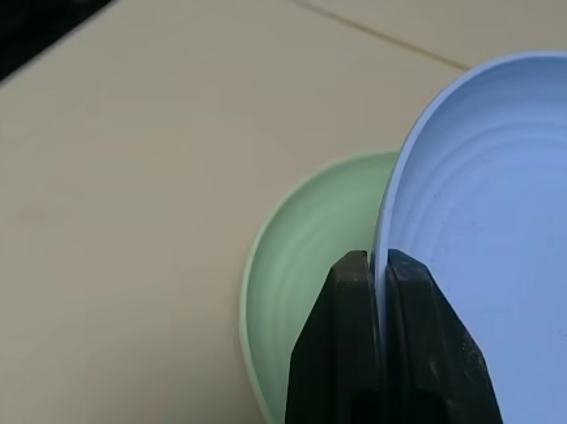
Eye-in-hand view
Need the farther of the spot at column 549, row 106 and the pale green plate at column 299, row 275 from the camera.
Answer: pale green plate at column 299, row 275
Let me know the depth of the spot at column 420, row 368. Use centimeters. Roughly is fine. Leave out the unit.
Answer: 8
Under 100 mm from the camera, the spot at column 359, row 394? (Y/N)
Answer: Y
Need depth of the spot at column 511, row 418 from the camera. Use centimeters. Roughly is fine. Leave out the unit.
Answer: 14
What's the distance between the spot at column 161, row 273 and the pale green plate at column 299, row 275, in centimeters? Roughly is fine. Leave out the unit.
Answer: 6
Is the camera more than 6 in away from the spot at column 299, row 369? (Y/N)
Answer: N
